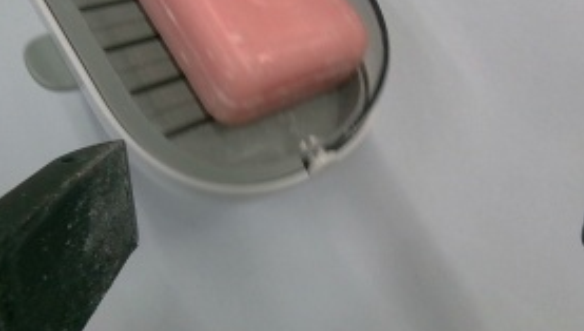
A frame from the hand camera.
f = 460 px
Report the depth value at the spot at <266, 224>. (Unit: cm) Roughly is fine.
17 cm from the camera.
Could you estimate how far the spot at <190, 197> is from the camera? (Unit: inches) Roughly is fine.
It's about 7 in away.
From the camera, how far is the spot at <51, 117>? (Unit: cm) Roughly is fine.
Approximately 19 cm.
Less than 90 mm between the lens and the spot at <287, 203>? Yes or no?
No.
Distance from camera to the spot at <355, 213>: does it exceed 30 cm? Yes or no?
No.
